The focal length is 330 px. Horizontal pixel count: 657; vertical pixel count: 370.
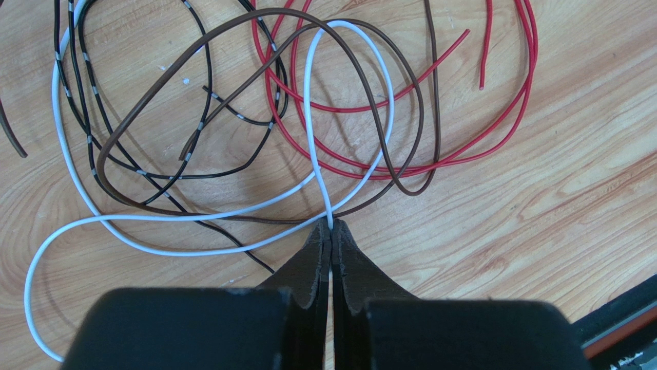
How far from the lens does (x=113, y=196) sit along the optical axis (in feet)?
0.45

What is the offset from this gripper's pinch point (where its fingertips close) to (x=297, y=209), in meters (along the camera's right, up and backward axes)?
(-0.015, 0.009, -0.001)

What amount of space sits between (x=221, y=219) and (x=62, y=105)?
0.07 meters

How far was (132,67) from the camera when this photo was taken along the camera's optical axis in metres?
0.13

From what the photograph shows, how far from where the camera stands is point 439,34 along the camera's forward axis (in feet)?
0.48

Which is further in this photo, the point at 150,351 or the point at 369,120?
the point at 369,120

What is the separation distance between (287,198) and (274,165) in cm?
1.6

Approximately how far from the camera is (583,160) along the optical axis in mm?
169

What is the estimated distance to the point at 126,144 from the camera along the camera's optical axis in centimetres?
13.5

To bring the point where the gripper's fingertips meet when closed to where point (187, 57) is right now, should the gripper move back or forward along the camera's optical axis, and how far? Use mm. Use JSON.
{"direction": "back", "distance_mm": 19}

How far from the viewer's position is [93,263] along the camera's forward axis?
0.14 metres

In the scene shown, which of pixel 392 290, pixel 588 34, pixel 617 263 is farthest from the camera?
pixel 617 263

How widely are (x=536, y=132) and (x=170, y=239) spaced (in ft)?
0.58

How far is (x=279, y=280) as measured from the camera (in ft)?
0.27

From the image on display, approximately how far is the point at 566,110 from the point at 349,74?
0.11 m

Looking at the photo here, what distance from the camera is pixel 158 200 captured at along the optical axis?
0.14m

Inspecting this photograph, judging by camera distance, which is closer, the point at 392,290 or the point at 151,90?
the point at 392,290

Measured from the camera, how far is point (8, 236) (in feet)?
0.44

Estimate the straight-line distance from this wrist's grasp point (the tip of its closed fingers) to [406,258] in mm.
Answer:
42

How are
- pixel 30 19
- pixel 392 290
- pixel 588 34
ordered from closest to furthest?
pixel 392 290 < pixel 30 19 < pixel 588 34

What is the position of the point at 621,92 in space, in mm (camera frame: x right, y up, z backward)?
(146, 48, -166)

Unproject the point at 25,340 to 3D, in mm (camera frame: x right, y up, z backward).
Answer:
(-131, -65, -141)

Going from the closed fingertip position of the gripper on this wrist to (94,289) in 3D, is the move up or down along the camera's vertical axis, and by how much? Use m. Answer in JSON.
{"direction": "down", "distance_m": 0.025}

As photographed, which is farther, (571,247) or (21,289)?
(571,247)

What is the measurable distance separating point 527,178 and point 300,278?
13.7 centimetres

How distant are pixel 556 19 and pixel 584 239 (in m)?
0.11

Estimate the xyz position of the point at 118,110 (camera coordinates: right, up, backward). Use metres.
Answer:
(-0.086, 0.031, -0.132)
